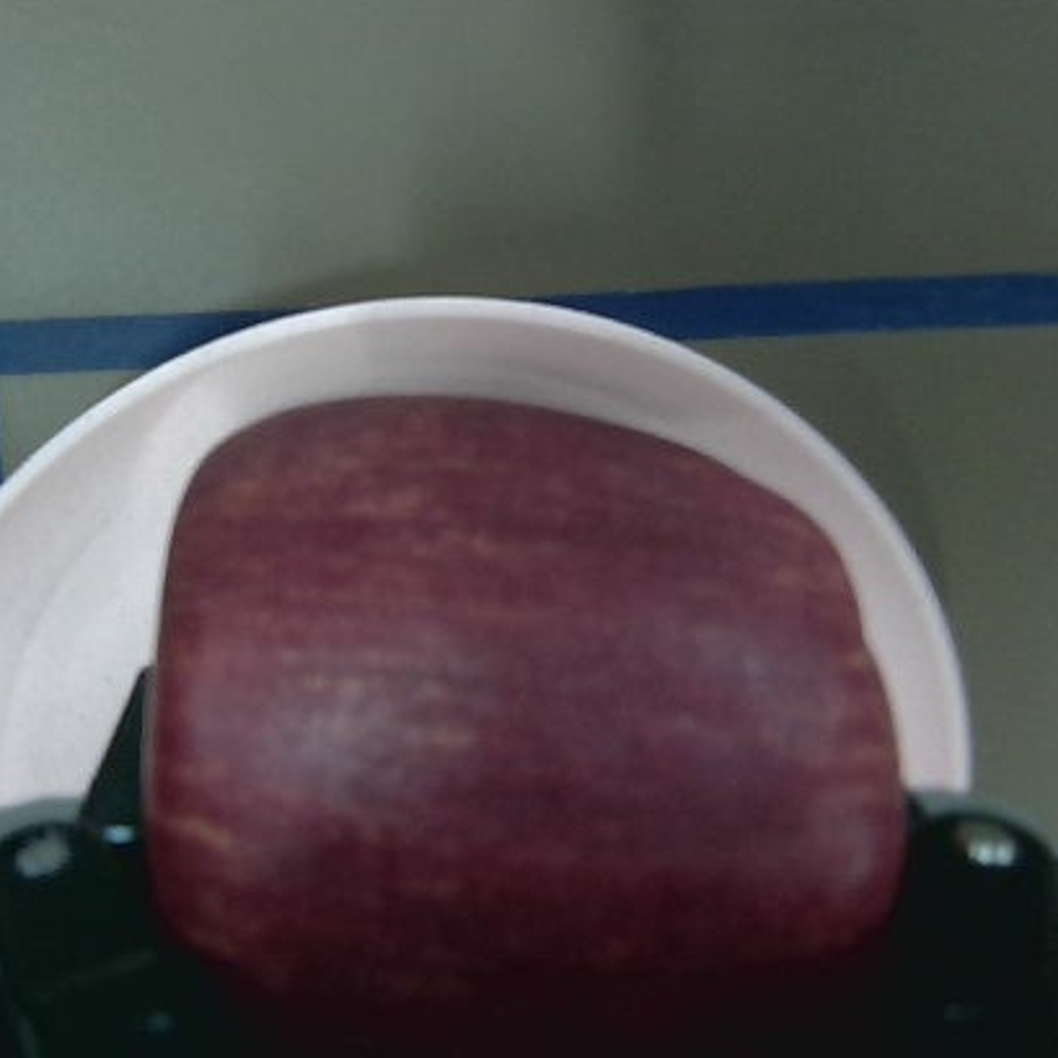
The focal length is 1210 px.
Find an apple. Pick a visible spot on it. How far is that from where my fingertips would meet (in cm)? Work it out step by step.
Where the fingertips would meet: at (473, 726), depth ≈ 15.9 cm
Apple: at (523, 759), depth ≈ 11.0 cm
Ahead = object depth - fingertip depth = 11.0 - 15.9 = -4.9 cm
Right of the fingertips ≈ 0.1 cm
Down from the fingertips ≈ -0.9 cm
Straight-line distance = √(ahead² + right² + down²) = √((-4.9)² + 0.1² + (-0.9)²) = 5.0 cm
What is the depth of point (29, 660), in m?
0.220
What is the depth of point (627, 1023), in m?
0.108
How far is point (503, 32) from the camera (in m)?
0.210
